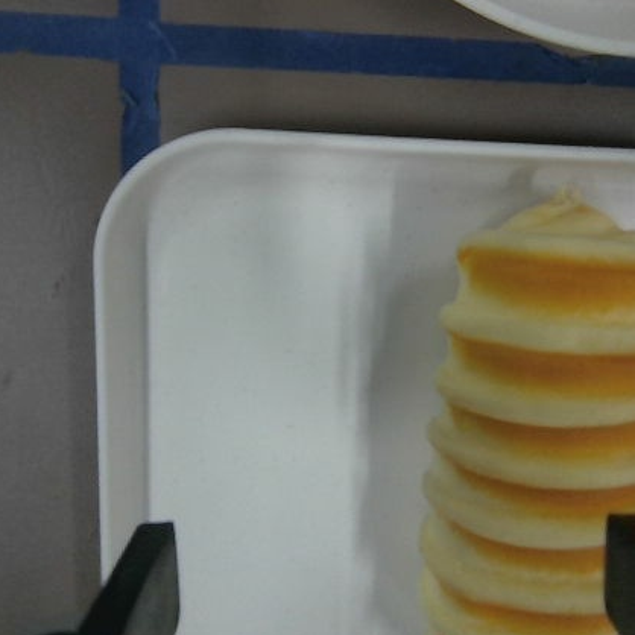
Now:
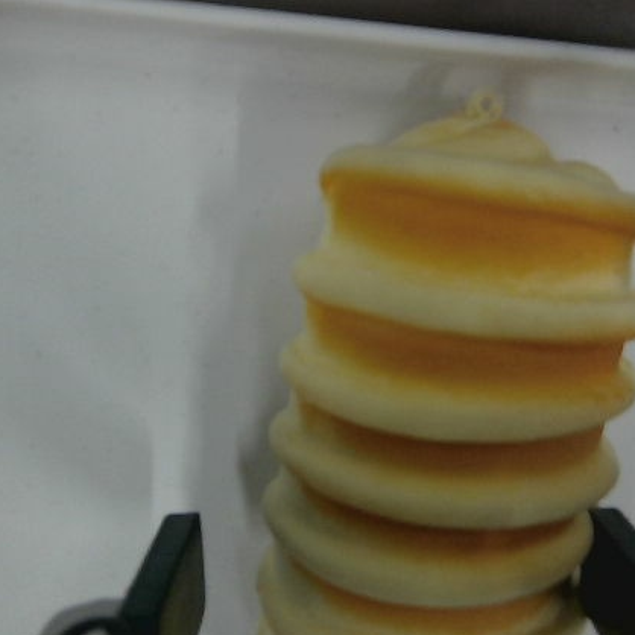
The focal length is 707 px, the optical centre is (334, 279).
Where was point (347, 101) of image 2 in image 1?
[470, 193]
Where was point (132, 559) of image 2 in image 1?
[309, 541]
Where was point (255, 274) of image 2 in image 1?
[404, 319]
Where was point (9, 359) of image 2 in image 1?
[223, 391]
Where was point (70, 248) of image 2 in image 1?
[271, 307]
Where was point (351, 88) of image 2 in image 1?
[473, 184]
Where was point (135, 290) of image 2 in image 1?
[317, 336]
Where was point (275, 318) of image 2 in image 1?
[419, 350]
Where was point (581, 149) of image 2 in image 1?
out of view
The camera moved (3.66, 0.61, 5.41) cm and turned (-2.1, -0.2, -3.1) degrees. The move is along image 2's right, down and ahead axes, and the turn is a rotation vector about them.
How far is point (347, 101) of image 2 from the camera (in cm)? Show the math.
In image 1: (470, 193)
Lens distortion: small
With the camera's turn undone = (470, 193) rotated by (2.1, 0.2, 3.1) degrees = (478, 174)
Parallax in x = 478 − 347 = 131 px
Pixels from centre = 478 − 334 = 144 px
Depth = (focal length × move right − pixels from centre × move ahead) ÷ parallax = (707 × 3.66 − 144 × 5.41) ÷ 131 = (2587.62 − 779.04) ÷ 131 = 1808.58 ÷ 131 = 13.8 cm
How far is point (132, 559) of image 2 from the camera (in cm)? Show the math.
In image 1: (309, 541)
Lens distortion: small
With the camera's turn undone = (309, 541) rotated by (2.1, 0.2, 3.1) degrees = (299, 510)
Parallax in x = 299 − 132 = 167 px
Pixels from centre = 299 − 334 = -35 px
Depth = (focal length × move right − pixels from centre × move ahead) ÷ parallax = (707 × 3.66 − (-35) × 5.41) ÷ 167 = (2587.62 − (-189.35)) ÷ 167 = 2776.97 ÷ 167 = 16.6 cm
